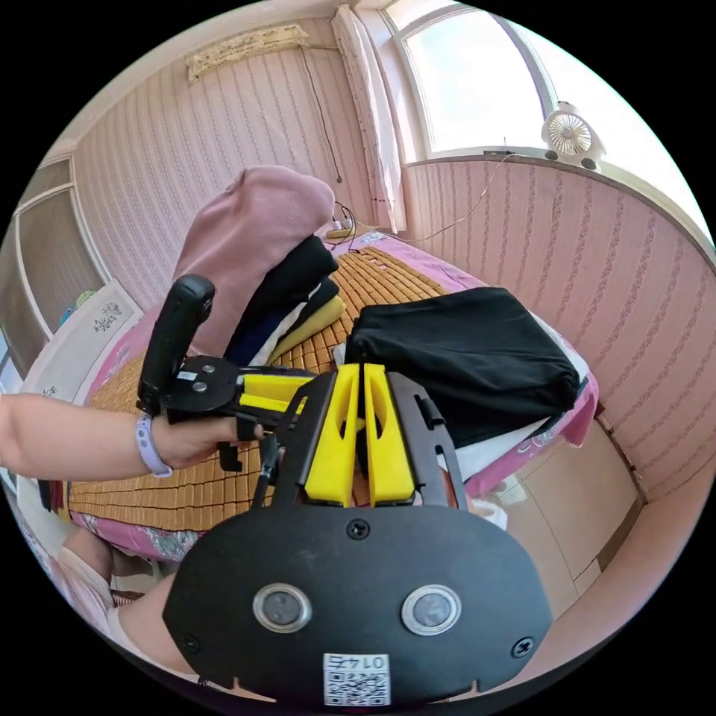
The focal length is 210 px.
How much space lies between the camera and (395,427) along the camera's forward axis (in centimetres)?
7.9

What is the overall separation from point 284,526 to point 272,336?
34.4cm

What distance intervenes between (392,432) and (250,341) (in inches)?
12.73

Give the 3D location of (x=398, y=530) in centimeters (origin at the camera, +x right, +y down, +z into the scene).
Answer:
(1.0, 4.2, 4.3)

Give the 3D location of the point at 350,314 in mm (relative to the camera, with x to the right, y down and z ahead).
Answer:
(-21, -130, 524)

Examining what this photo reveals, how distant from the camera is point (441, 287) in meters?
0.592

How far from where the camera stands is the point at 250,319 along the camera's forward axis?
305mm

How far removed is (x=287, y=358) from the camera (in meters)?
0.422

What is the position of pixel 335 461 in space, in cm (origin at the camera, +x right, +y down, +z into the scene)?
(-0.8, 3.3, 6.8)

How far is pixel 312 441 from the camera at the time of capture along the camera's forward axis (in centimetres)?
7.3

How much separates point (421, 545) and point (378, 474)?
2.7cm

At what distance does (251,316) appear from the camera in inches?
11.87

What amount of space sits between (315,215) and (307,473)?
12.65 inches

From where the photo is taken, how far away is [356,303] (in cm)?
55.9

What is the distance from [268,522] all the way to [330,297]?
374mm

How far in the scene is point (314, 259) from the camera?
0.291m

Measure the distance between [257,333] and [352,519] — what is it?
0.339 m

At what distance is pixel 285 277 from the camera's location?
0.286 meters
